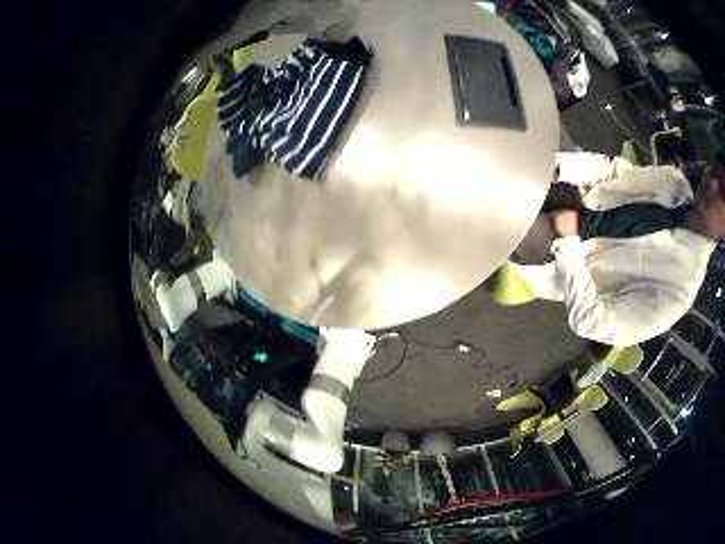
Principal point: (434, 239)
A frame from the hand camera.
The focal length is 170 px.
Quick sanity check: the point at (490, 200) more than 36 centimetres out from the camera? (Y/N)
N.

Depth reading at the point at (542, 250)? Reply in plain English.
43.4 centimetres.

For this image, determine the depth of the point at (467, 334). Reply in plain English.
About 123.9 centimetres from the camera.

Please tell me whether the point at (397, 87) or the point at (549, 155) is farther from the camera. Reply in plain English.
The point at (549, 155), I'd say.

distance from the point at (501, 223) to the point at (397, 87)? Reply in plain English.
Roughly 29.6 centimetres.

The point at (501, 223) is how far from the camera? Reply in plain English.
The point at (501, 223) sits about 28.8 centimetres away.

